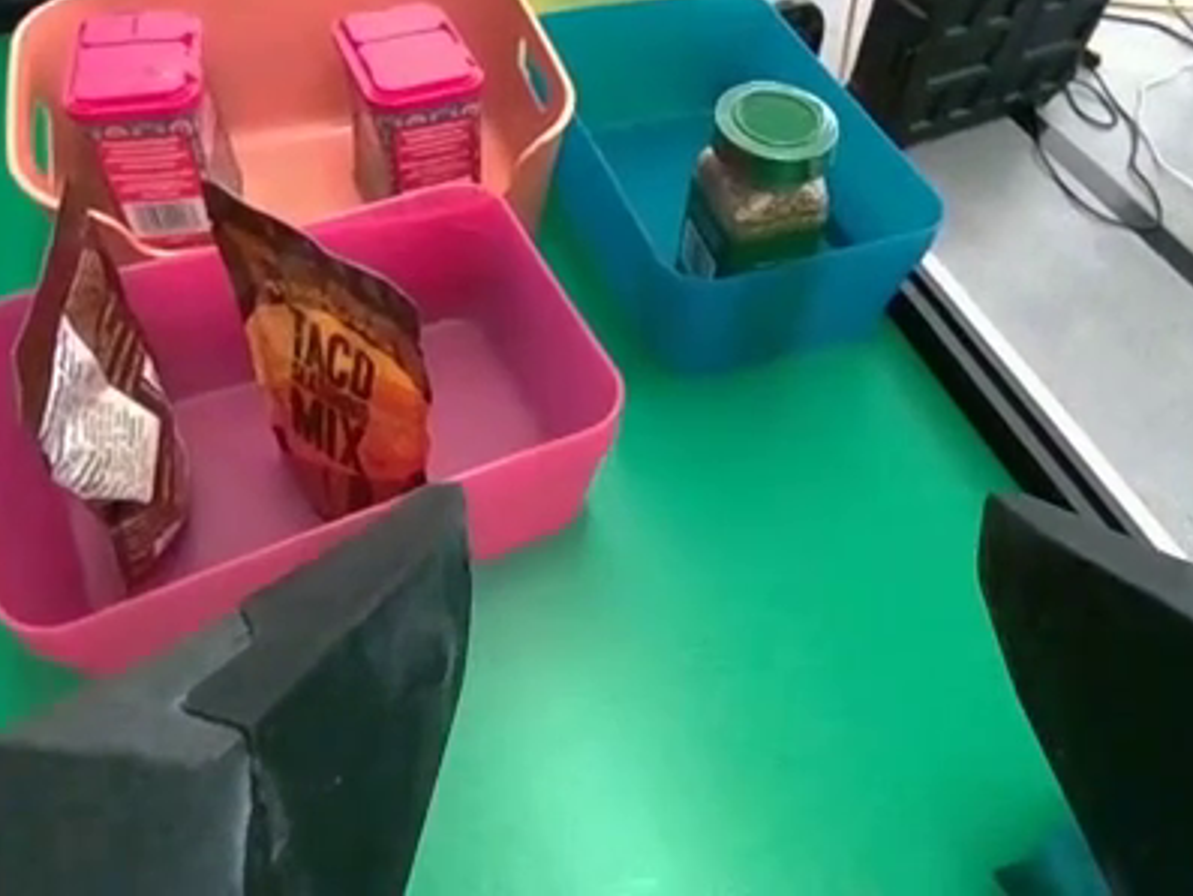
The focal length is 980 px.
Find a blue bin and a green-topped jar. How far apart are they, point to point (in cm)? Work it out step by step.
Blue bin: at (653, 52), depth: about 49.9 cm
Green-topped jar: at (761, 202), depth: about 35.6 cm
Gap across the image: about 10.7 cm
Depth gap = 49.9 - 35.6 = 14.3 cm
Total distance = sqrt(gap across the image^2 + depth gap^2) = sqrt(10.7^2 + 14.3^2) = 17.9 cm
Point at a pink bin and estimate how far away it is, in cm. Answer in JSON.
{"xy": [527, 383], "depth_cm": 38.4}
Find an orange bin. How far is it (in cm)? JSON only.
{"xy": [265, 10], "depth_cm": 44.0}
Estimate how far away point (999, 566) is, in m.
0.10
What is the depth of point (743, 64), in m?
0.51
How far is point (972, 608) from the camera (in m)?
0.35
